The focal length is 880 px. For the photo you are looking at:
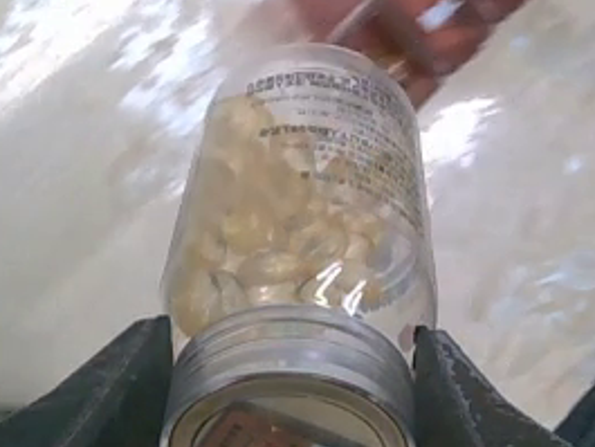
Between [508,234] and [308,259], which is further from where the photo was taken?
[508,234]

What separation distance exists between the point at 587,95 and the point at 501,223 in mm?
65

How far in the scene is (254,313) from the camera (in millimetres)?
133

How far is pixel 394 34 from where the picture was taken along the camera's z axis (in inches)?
12.07

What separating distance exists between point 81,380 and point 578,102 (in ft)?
0.937

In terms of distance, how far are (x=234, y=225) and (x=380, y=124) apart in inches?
1.51

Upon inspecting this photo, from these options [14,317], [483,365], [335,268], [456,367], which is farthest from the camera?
[483,365]

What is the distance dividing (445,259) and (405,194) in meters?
0.181

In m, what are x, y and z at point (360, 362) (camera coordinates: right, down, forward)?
(0.009, 0.020, 0.128)

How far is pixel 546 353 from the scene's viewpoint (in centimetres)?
35.0

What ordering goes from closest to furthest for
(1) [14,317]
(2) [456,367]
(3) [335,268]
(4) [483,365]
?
(2) [456,367] < (3) [335,268] < (1) [14,317] < (4) [483,365]

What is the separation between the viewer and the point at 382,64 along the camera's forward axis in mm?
311

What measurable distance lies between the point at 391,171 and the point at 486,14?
6.82 inches

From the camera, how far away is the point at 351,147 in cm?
15.9

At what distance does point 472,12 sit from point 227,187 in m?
0.186

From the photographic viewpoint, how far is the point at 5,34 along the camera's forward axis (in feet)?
0.956

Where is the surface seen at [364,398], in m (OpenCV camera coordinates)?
(0.010, 0.025, 0.126)

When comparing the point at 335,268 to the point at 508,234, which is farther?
the point at 508,234

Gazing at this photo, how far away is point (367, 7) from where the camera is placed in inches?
11.98

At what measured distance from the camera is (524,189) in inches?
13.55

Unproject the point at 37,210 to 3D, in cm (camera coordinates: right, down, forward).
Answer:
(-8.7, -0.5, 29.6)

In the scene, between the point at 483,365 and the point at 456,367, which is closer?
the point at 456,367

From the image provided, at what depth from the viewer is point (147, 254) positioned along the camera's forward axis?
30.6cm
